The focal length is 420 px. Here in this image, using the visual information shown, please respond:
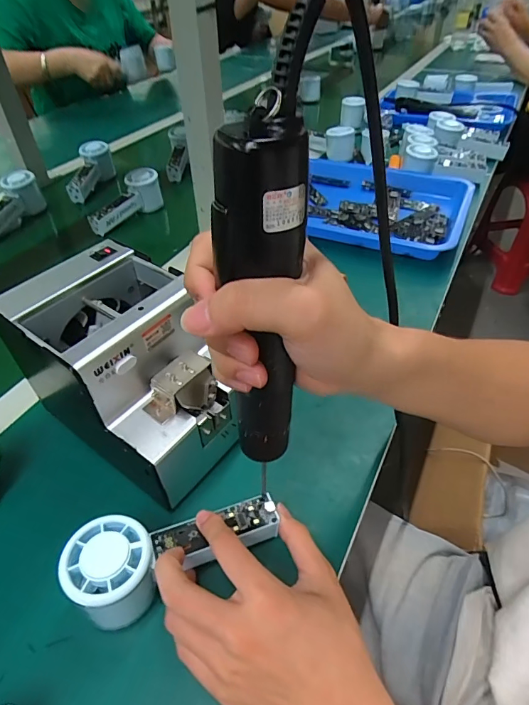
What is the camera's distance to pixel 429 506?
2.681ft

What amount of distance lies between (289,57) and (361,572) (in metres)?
0.531

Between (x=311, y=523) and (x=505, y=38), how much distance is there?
1910 mm

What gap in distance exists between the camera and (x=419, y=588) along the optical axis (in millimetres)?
477

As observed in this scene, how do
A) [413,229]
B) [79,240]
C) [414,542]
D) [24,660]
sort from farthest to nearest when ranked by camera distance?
[79,240], [413,229], [414,542], [24,660]

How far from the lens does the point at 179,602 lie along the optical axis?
0.817 ft

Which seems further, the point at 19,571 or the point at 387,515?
the point at 387,515

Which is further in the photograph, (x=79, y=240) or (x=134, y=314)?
(x=79, y=240)

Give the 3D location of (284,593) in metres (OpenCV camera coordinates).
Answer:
(0.013, 0.149, 0.260)

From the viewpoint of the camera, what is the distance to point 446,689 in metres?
0.390

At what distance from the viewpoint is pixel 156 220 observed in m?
0.806

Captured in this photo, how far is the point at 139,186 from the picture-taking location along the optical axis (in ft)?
2.439

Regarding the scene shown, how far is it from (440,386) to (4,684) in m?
0.348

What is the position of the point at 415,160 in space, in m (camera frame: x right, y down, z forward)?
(0.276, -0.351, 0.768)

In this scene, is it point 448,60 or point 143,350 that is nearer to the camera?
point 143,350

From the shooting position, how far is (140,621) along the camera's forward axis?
30.0 cm

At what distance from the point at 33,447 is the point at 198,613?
0.254m

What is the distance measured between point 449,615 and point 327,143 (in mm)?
874

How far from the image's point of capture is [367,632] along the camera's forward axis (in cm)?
47.8

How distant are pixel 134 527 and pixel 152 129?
47.45 inches

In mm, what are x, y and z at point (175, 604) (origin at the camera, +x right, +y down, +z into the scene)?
(-52, 149, 249)

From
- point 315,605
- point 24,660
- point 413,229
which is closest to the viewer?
point 315,605

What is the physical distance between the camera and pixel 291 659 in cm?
24.6
